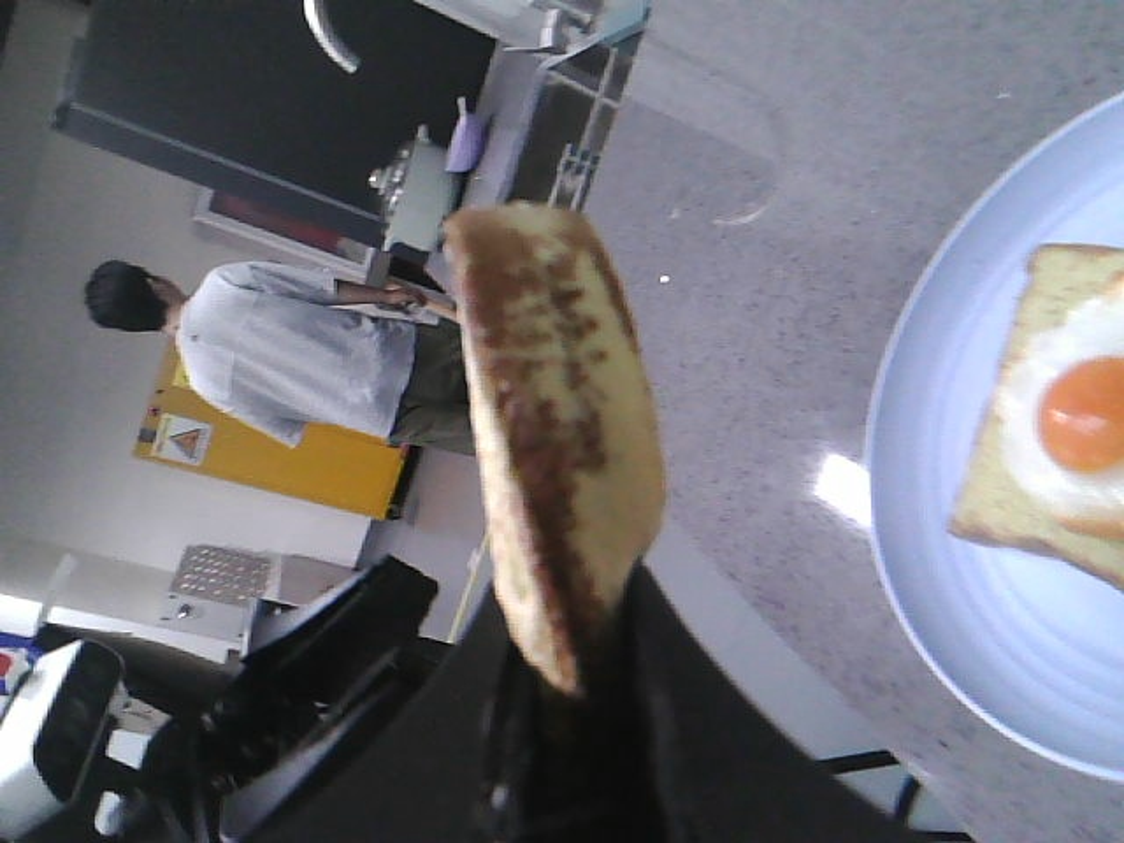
[INFO] the bread at [564, 411] real width: 20 mm
[INFO] the bread at [564, 411] size along longest axis: 52 mm
